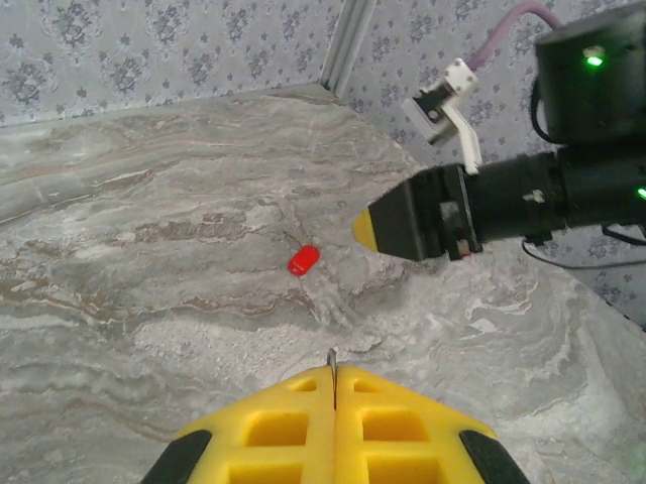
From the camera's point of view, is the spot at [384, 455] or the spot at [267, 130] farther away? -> The spot at [267, 130].
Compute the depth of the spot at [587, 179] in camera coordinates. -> 23.4 centimetres.
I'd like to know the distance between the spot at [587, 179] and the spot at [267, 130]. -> 46.6 centimetres.
